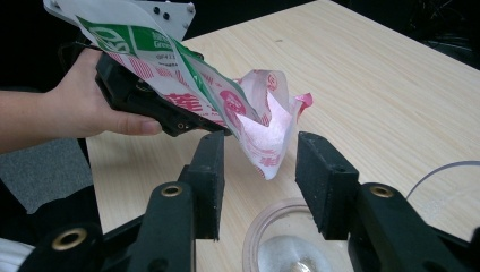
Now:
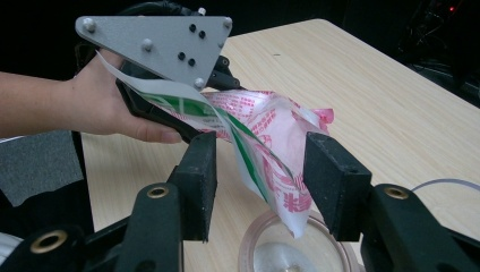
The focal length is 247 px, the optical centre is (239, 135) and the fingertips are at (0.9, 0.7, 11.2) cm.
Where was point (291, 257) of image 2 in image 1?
[302, 250]
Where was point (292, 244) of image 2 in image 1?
[302, 236]
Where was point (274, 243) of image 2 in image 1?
[283, 236]
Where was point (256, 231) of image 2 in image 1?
[260, 226]
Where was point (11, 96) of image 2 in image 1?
[0, 109]
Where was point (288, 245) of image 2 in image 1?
[298, 238]
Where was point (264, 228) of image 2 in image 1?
[269, 222]
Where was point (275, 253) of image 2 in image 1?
[285, 246]
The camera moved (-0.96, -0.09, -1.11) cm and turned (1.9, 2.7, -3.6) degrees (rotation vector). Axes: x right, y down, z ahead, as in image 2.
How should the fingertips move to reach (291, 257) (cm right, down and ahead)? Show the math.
In image 1: (302, 250)
Lens distortion: small
With the camera's turn undone = (302, 250) rotated by (-1.9, -2.7, 3.6) degrees = (283, 262)
Shift in x = 283 - 291 = -8 px, too small to triangulate
Depth by eye ~ 17.8 cm
Right of the camera = (x - centre x) * depth / focal length = (291 - 239) * 17.8 / 247 = 3.7 cm
Down from the camera = (y - centre y) * depth / focal length = (257 - 135) * 17.8 / 247 = 8.8 cm
Offset = (right, down, depth) - fingertips = (3.7, 8.8, 17.8) - (0.9, 0.7, 11.2) = (2.8, 8.1, 6.6) cm
Would the fingertips close on that exact spot? no
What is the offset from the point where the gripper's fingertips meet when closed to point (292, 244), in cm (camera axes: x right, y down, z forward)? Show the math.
In image 1: (302, 236)
Lens distortion: small
With the camera's turn undone = (302, 236) rotated by (-1.9, -2.7, 3.6) degrees = (284, 248)
Shift in x = 284 - 292 = -8 px, too small to triangulate
Depth by eye ~ 18.2 cm
Right of the camera = (x - centre x) * depth / focal length = (292 - 239) * 18.2 / 247 = 3.9 cm
Down from the camera = (y - centre y) * depth / focal length = (244 - 135) * 18.2 / 247 = 8.0 cm
Offset = (right, down, depth) - fingertips = (3.9, 8.0, 18.2) - (0.9, 0.7, 11.2) = (3.0, 7.3, 7.0) cm
Would the fingertips close on that exact spot? no
